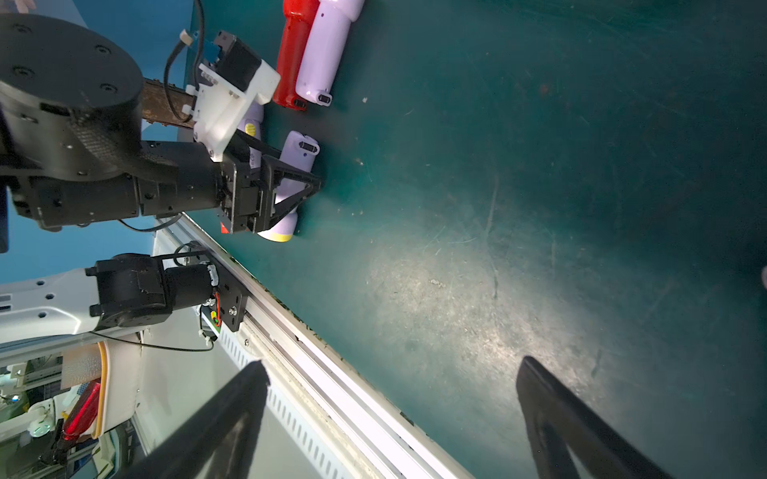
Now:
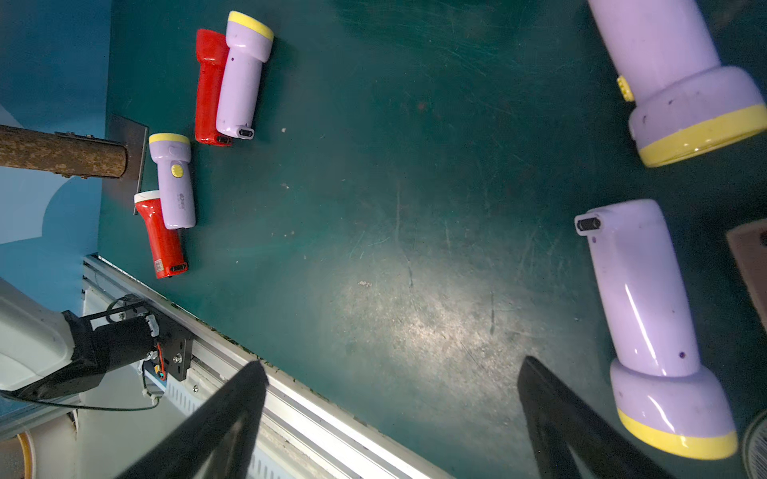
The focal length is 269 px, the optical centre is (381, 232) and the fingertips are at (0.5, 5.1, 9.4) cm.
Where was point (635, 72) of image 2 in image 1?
out of view
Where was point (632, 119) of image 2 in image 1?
out of view
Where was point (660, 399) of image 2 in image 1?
out of view
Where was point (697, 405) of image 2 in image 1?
out of view
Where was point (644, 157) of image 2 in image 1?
out of view
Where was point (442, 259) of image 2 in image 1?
[541, 276]
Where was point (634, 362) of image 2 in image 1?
out of view
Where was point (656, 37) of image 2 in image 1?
out of view
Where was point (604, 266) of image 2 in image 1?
out of view
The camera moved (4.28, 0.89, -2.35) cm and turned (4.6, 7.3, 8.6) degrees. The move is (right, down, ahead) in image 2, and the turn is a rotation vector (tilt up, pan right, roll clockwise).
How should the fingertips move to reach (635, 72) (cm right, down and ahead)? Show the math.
In image 1: out of view, so can't triangulate
Depth ~ 15.0 cm
Right of the camera ~ 14.3 cm
Down from the camera ~ -8.3 cm
Offset = (right, down, depth) - fingertips = (14.3, -8.3, 15.0) - (0.5, 5.1, 9.4) = (13.8, -13.4, 5.6) cm
Between the fingers? no
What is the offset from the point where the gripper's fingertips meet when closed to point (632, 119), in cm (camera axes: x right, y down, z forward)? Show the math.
In image 1: out of view, so can't triangulate
Depth ~ 15.4 cm
Right of the camera ~ 14.4 cm
Down from the camera ~ -6.0 cm
Offset = (right, down, depth) - fingertips = (14.4, -6.0, 15.4) - (0.5, 5.1, 9.4) = (13.9, -11.1, 6.0) cm
Between the fingers? no
